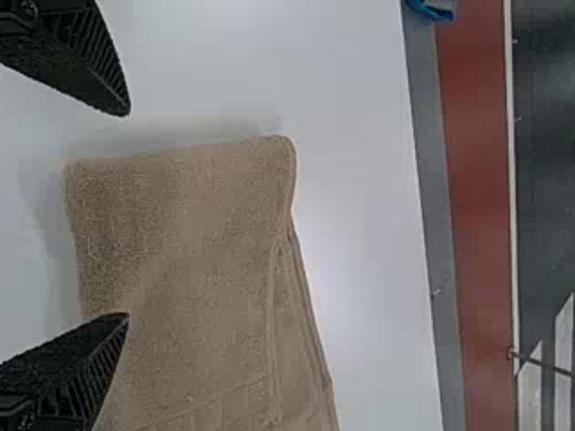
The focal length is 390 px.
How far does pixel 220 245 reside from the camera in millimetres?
315

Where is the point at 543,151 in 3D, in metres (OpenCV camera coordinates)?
(2.050, -0.512, 3.106)

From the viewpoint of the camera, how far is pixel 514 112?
2.67 meters

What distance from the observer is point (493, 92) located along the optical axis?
2464 millimetres

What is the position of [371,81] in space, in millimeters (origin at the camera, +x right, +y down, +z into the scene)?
(95, -153, 442)

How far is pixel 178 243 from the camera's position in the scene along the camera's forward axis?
0.29m

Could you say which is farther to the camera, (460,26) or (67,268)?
(460,26)

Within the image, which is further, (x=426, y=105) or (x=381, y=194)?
(x=426, y=105)

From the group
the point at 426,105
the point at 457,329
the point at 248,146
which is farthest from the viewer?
the point at 457,329

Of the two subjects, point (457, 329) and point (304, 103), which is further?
point (457, 329)

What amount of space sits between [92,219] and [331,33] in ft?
0.96

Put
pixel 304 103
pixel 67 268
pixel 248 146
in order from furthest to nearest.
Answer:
pixel 304 103 > pixel 248 146 > pixel 67 268

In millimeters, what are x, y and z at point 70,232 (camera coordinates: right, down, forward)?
(-147, 12, 262)

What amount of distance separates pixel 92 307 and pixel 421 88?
79.56 inches

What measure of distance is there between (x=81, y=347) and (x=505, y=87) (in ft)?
9.86

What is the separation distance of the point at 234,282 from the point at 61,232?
0.14 meters

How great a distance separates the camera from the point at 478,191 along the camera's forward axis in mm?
2472

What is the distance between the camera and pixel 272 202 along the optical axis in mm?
330

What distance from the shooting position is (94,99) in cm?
17.9

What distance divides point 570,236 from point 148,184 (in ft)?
14.91

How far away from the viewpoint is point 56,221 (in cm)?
25.5

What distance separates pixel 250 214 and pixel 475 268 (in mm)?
2590

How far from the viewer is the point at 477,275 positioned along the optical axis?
2.58 metres
